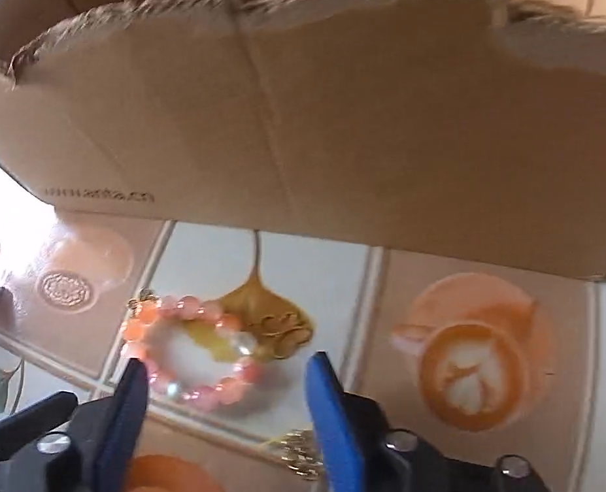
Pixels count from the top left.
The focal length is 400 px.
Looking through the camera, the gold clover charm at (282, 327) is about 15 cm away.
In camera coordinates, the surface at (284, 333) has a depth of 15 cm.
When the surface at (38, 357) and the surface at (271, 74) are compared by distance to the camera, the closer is the surface at (271, 74).
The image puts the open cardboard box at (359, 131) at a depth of 11 cm.
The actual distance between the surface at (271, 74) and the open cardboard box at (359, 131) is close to 3 cm.
